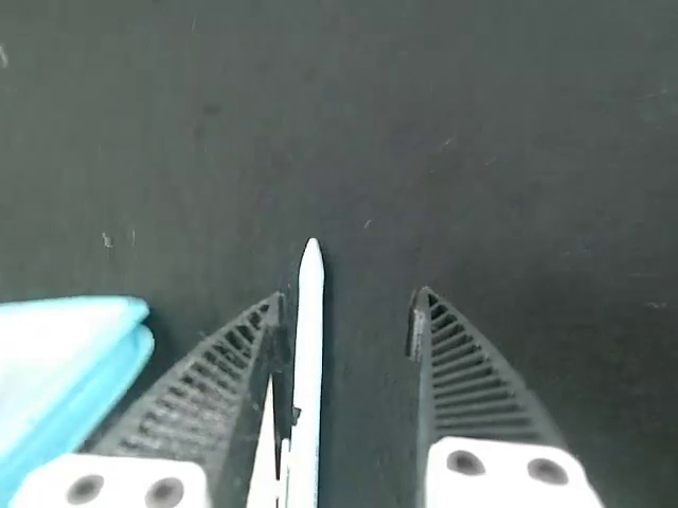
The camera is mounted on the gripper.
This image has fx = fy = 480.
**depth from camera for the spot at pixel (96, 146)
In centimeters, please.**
approximately 29.3 cm

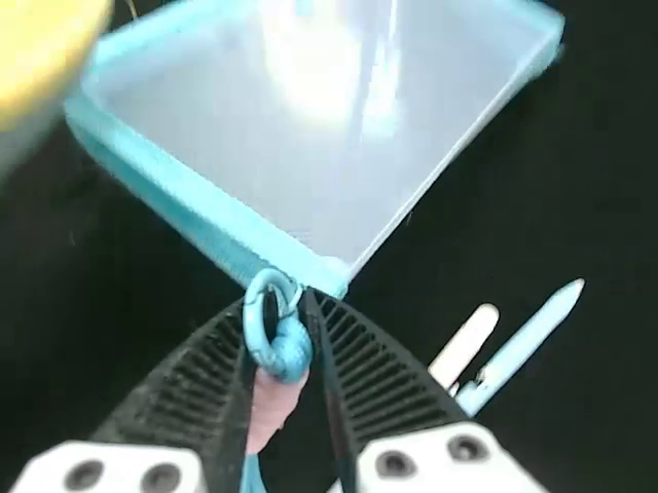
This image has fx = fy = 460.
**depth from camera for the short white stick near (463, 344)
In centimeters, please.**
approximately 23.0 cm

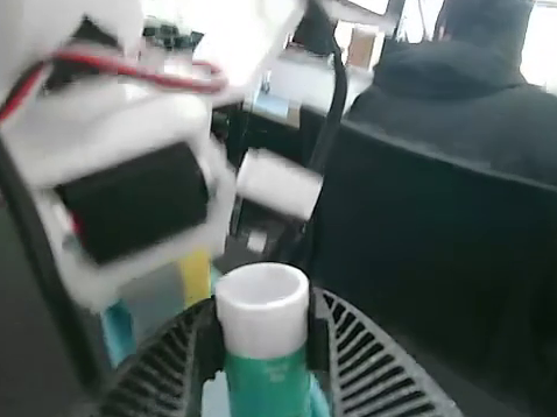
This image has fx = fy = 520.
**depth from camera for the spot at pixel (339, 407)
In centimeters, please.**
approximately 9.0 cm

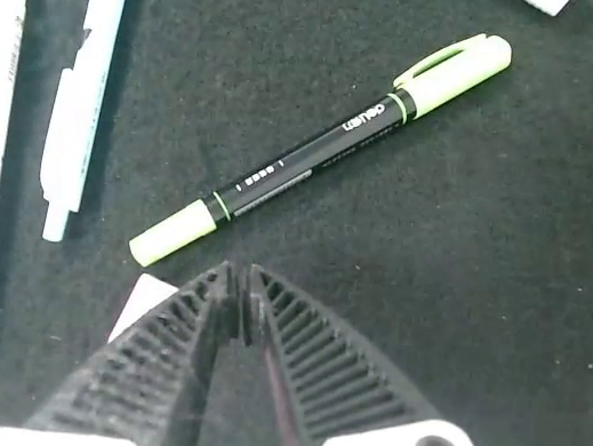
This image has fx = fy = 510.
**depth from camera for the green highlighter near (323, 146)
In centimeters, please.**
approximately 16.6 cm

